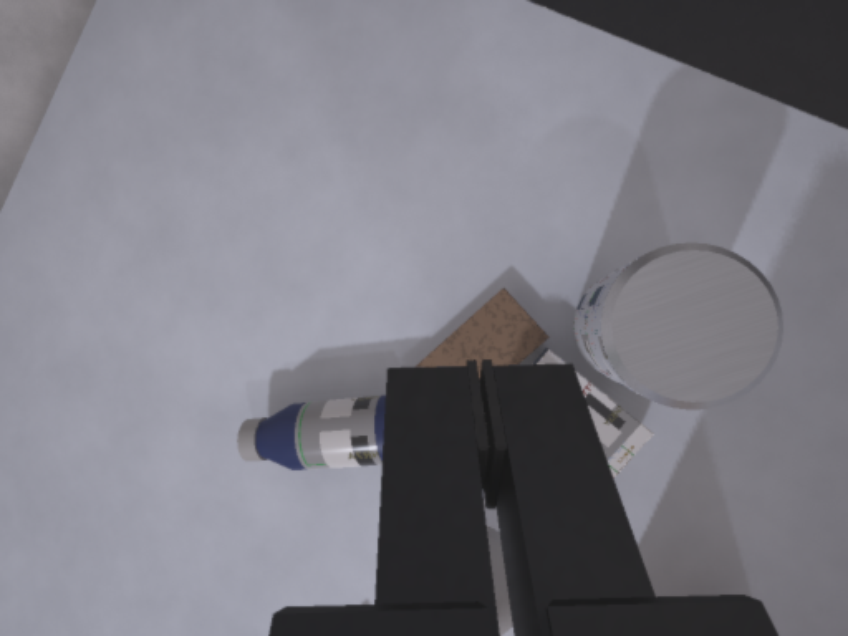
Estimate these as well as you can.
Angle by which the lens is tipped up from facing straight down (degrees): 11
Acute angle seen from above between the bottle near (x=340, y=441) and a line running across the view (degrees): 7
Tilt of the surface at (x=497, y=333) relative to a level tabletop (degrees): 0
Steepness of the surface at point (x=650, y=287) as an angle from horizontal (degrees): 0
